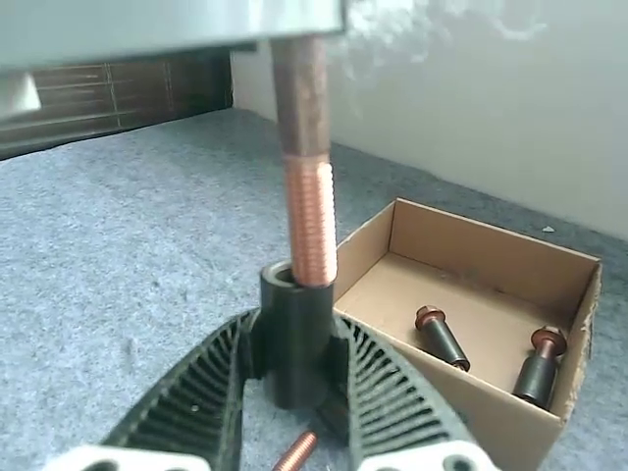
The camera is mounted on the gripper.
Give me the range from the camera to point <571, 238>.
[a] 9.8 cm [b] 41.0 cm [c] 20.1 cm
[b]
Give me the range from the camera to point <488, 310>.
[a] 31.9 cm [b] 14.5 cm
[a]
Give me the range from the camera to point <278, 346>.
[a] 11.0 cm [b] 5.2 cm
[a]
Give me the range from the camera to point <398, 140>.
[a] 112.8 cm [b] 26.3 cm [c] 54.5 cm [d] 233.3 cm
[c]
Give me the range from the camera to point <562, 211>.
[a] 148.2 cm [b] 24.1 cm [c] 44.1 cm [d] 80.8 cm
[c]
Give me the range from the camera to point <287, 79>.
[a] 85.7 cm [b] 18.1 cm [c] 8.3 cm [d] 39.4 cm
[c]
